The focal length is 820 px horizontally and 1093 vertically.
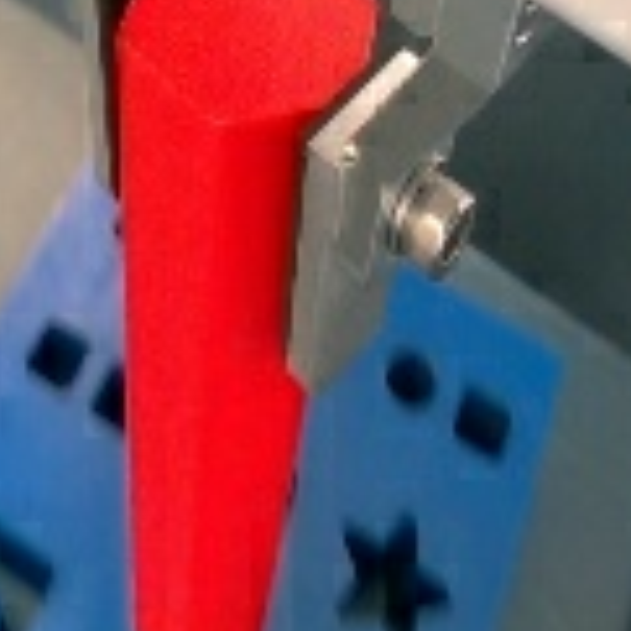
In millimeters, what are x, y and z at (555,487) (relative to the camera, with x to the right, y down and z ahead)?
(115, 63, 412)

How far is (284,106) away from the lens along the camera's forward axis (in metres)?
0.121

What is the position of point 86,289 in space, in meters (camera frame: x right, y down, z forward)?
(-0.102, -0.009, 0.353)

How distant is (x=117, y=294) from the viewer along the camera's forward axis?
0.355 metres

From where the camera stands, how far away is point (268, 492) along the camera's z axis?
0.183 metres

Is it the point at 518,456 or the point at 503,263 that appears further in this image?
the point at 503,263

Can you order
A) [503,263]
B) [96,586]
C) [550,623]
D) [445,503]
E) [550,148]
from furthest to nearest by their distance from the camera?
[503,263] > [550,148] > [550,623] > [445,503] > [96,586]

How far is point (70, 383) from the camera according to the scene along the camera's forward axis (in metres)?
0.360

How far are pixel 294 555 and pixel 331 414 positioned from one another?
51 millimetres

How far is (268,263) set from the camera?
0.452 feet

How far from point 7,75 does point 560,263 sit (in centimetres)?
31.6

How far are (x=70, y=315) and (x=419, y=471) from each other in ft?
0.516

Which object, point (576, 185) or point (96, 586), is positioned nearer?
point (96, 586)

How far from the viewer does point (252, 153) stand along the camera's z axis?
0.401ft

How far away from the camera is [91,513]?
1.021 ft

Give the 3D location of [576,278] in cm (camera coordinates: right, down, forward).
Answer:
(13.3, -1.3, 44.7)

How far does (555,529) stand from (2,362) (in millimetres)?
263

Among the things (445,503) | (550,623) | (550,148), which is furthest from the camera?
(550,148)

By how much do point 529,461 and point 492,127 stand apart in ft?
0.461

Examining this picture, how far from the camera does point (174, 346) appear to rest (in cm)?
14.8

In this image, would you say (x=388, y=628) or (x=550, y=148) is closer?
(x=388, y=628)

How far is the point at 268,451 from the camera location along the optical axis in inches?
6.78

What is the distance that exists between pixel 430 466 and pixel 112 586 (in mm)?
136
